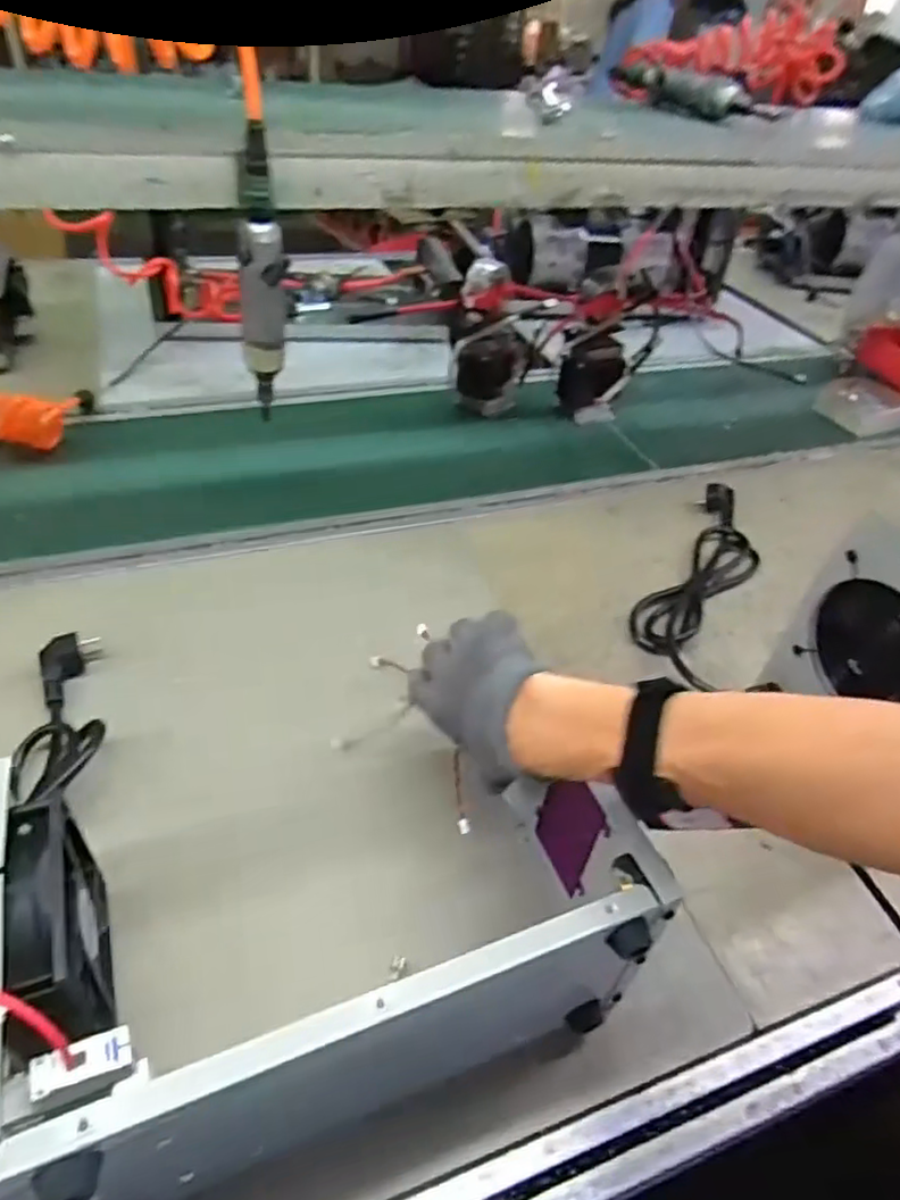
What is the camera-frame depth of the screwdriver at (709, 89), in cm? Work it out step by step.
Edges: (613, 78), (783, 112)
True size parallel to the image plane ≈ 21.4 cm
Apparent size = √((783 − 613)² + (112 − 78)²) = 173 px
Focal length ≈ 730 px
Depth = focal length × true size / apparent size = 730 × 21.4 / 173 = 90.3 cm
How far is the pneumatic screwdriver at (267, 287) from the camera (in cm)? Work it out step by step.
Edges: (259, 120), (269, 418)
True size parallel to the image plane ≈ 27.8 cm
Apparent size = √((269 − 259)² + (418 − 120)²) = 298 px
Depth = focal length × true size / apparent size = 730 × 27.8 / 298 = 68.1 cm
